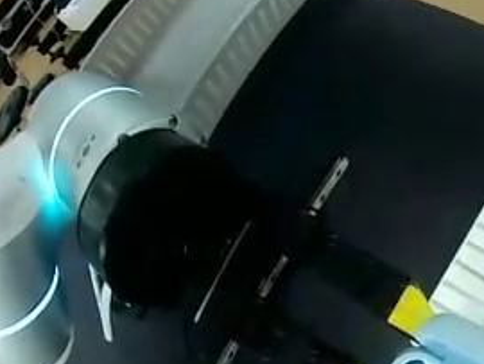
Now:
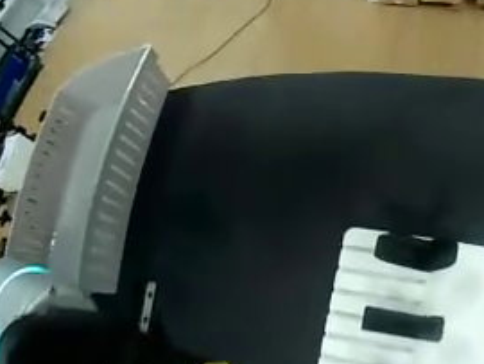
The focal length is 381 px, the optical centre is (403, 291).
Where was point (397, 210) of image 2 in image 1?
out of view
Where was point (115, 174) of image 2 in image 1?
[250, 35]
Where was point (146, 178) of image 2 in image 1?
[273, 53]
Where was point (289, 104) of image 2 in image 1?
[463, 47]
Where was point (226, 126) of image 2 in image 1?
[389, 38]
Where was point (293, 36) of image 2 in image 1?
out of view
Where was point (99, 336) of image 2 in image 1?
[246, 193]
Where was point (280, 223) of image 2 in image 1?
[426, 154]
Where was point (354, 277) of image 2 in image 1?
out of view
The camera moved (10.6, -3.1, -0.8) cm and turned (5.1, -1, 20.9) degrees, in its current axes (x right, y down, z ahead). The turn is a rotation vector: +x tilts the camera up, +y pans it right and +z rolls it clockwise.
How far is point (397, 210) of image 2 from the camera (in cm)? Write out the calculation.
Same point in image 1: out of view, so can't triangulate
Depth: about 34.4 cm
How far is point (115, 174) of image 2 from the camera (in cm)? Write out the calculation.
Same point in image 1: (250, 35)
Lens distortion: too large to triangulate
Depth: about 34.4 cm
